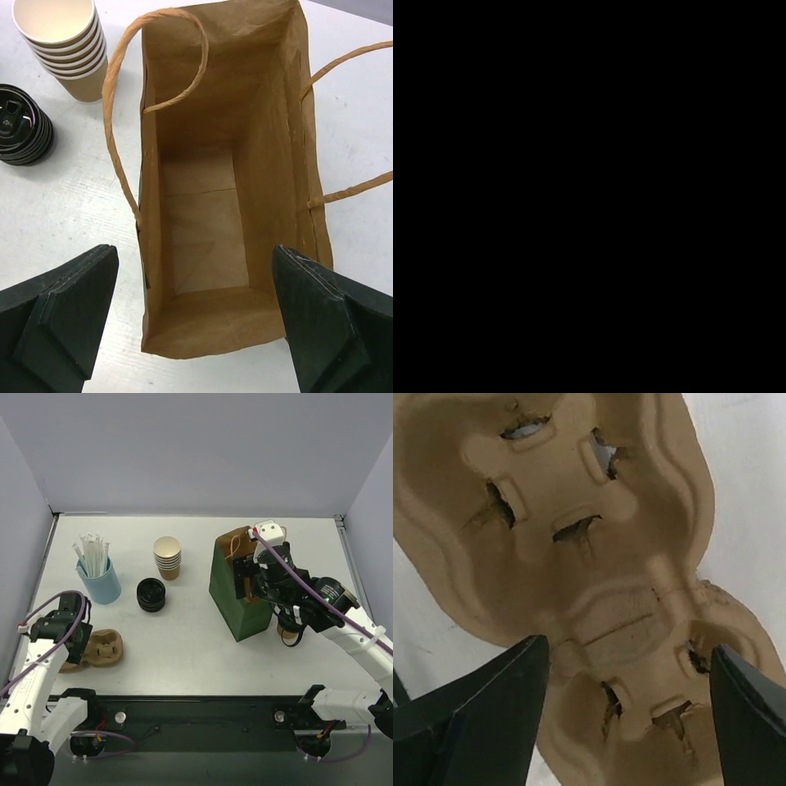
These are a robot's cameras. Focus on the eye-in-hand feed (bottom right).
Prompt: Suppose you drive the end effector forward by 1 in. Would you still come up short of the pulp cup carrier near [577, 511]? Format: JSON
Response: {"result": true}

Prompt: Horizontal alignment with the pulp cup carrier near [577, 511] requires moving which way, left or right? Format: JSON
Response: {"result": "left"}

